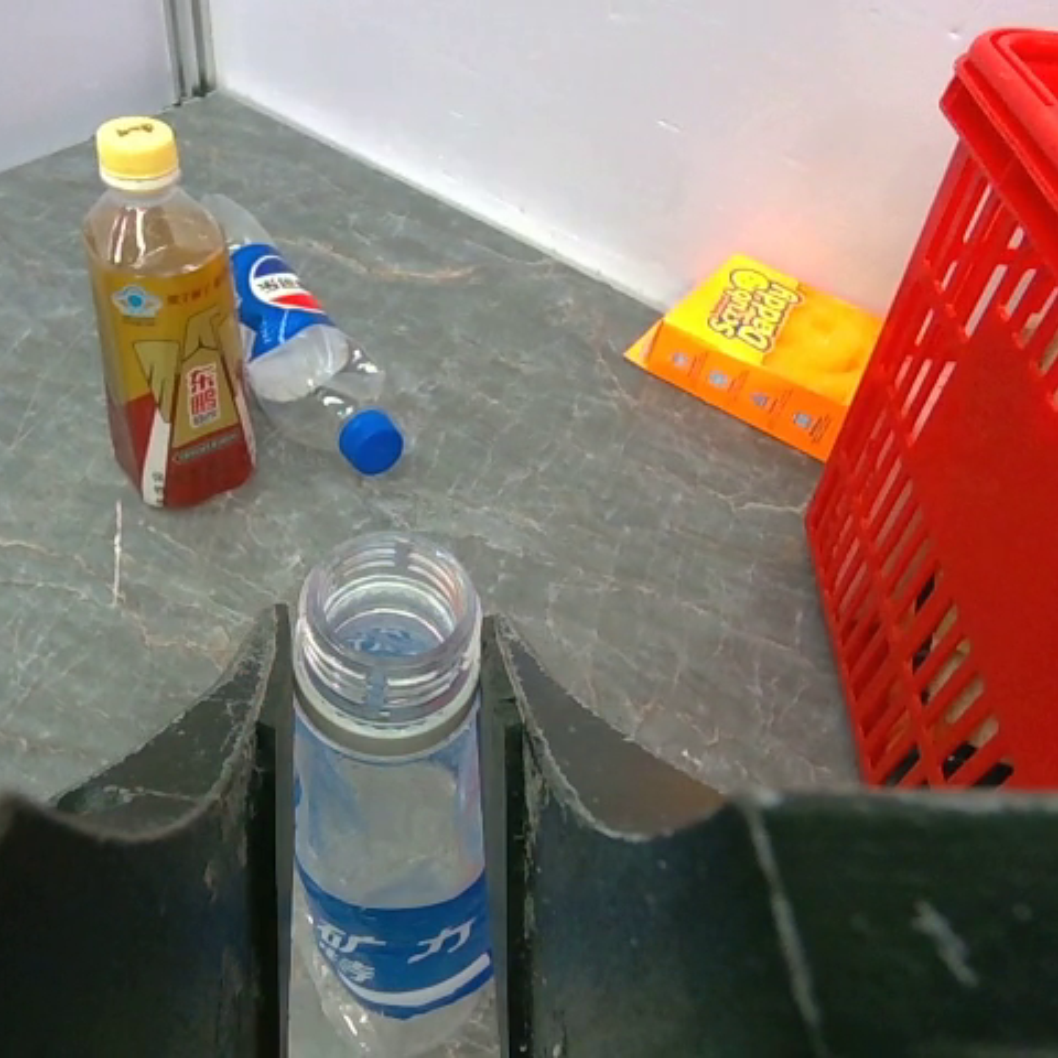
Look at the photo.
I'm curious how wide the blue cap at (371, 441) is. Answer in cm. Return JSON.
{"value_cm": 3.3}
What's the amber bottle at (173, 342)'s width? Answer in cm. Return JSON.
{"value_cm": 6.0}
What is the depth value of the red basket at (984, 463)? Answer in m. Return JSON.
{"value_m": 0.293}
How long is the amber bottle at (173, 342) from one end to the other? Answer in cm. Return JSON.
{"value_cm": 18.3}
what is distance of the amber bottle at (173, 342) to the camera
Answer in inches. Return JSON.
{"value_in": 14.7}
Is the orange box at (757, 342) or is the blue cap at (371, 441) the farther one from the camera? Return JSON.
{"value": "orange box"}
